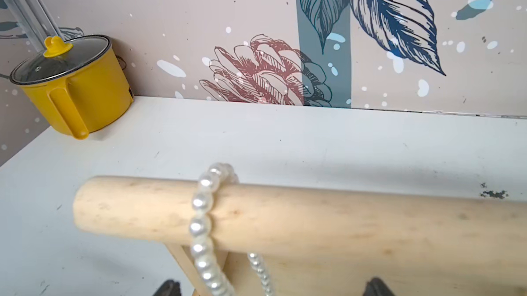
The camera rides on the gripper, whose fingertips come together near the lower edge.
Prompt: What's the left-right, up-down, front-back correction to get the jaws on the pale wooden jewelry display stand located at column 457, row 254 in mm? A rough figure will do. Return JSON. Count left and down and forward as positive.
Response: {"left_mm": -41, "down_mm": -33, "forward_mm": -15}

